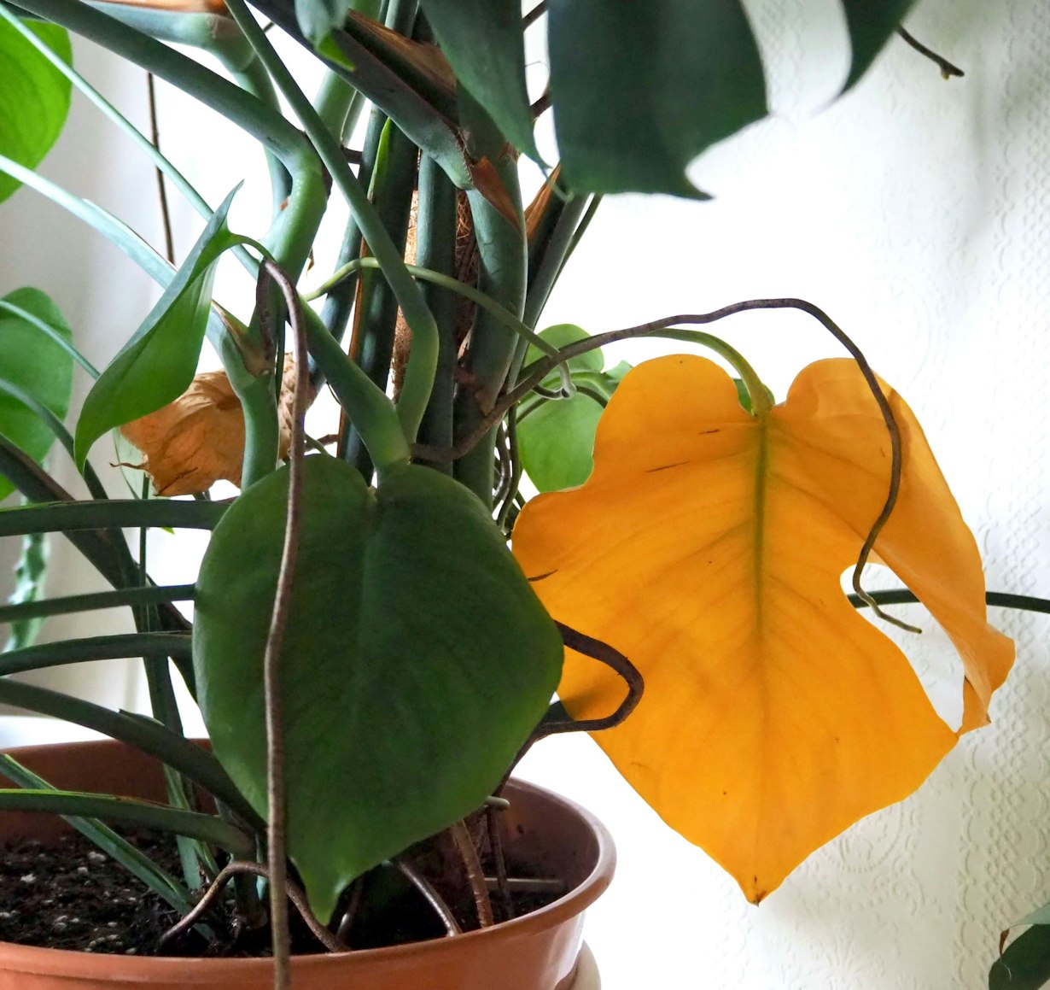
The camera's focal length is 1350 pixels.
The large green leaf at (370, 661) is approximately 5.8 inches in width.
